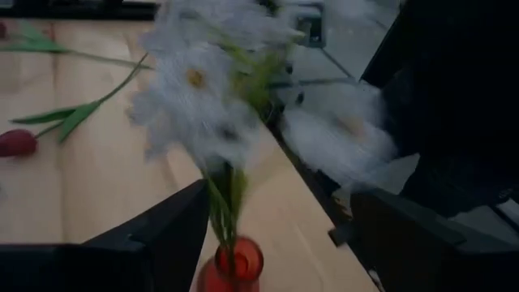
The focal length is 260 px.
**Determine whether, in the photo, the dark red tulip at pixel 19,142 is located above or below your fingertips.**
above

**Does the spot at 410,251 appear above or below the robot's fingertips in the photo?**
below

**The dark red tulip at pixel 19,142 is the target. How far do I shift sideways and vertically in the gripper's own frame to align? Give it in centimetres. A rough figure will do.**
left 34, then down 6

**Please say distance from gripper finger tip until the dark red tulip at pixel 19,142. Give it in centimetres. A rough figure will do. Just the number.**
41

